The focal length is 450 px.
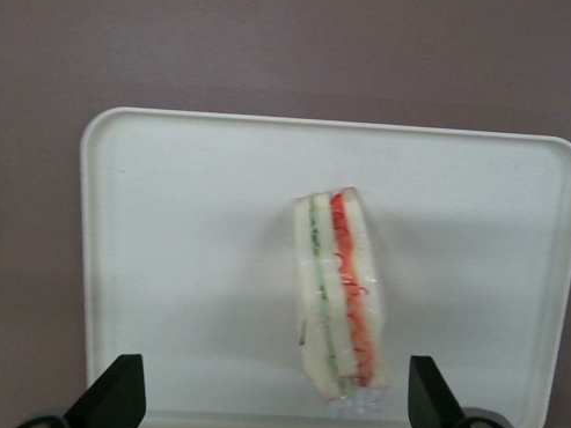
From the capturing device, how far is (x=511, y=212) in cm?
34.1

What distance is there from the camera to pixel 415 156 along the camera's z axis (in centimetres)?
33.8

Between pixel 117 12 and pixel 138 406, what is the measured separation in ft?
0.94

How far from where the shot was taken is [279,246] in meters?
0.35

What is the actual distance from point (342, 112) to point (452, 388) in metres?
0.25

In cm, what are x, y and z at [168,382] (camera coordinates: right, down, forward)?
(-9.7, 14.0, 37.8)

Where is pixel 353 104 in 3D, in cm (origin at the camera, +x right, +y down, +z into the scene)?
(5.1, -8.2, 33.4)

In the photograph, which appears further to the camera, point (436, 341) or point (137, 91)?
point (436, 341)

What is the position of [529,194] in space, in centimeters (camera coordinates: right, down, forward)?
(19.1, -1.5, 33.8)

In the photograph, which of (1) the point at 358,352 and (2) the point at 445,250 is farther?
(2) the point at 445,250

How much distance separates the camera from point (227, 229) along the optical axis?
1.160ft

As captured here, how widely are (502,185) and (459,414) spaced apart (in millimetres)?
270

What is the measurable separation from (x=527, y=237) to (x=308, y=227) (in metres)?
0.18

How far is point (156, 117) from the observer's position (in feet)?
1.12

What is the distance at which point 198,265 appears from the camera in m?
0.36

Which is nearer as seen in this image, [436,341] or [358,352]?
[358,352]

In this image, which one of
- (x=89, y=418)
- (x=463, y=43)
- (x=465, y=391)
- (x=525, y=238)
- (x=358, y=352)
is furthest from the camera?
(x=465, y=391)

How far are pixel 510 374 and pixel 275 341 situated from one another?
200 millimetres

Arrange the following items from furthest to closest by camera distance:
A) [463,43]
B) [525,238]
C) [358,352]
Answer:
[525,238] > [463,43] > [358,352]

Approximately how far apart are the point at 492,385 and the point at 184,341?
0.26m

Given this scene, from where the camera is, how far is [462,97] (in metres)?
0.33

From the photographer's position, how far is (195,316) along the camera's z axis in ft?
1.20

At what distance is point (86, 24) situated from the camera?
0.33m
